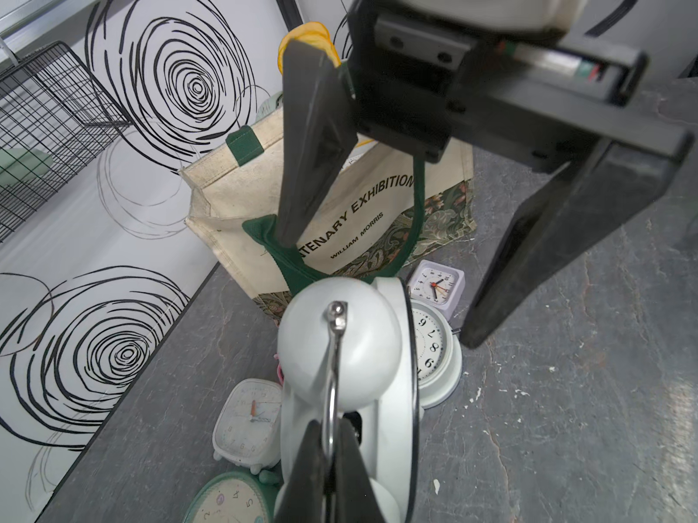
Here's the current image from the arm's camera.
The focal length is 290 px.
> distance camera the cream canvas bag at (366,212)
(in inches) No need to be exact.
Roughly 13 in.
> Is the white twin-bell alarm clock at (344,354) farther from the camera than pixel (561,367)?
No.
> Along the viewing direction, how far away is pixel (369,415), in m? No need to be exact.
Roughly 0.11 m.
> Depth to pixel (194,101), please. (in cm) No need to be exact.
Roughly 57 cm.
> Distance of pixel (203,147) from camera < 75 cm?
Yes.
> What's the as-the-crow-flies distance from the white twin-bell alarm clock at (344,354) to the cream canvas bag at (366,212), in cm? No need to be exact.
Roughly 25 cm.
